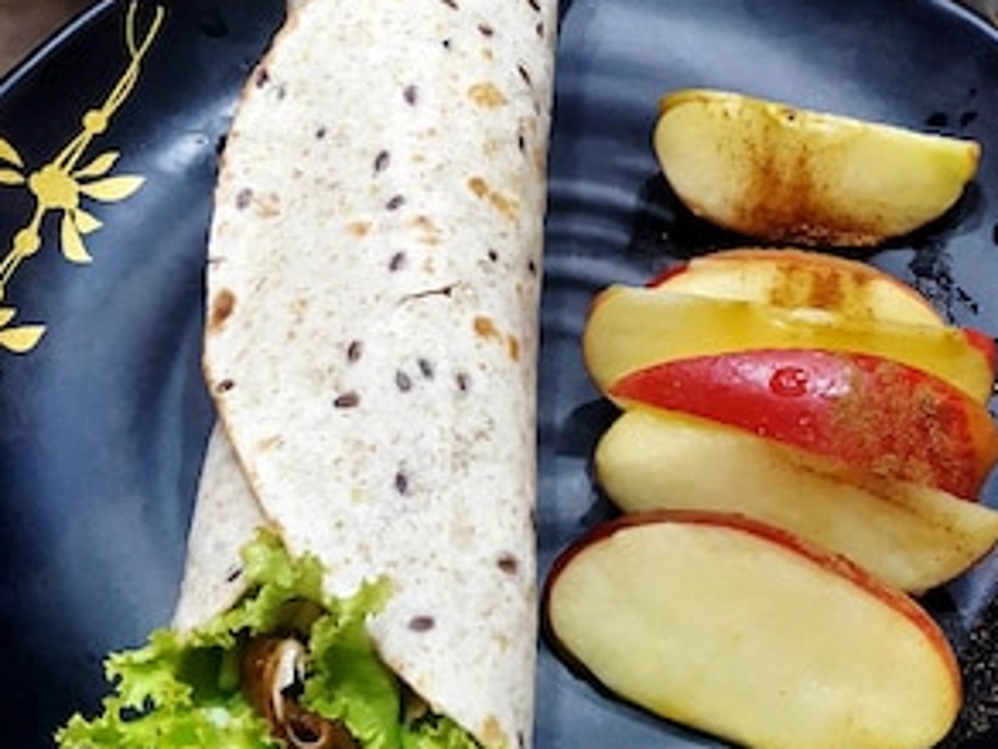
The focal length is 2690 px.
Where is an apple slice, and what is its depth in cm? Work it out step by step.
Pixel: (753, 641)
Opposite edges: (555, 569), (955, 713)
Apparent size = √((955 - 555)² + (713 - 569)²) = 425 px
True size ≈ 7.1 cm
Distance = focal length · true size / apparent size = 2690 · 7.1 / 425 = 44.9 cm
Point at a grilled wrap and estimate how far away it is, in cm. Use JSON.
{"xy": [394, 292], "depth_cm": 48.4}
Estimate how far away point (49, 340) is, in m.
0.507
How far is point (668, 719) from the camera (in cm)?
46.0
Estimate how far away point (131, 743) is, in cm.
42.8
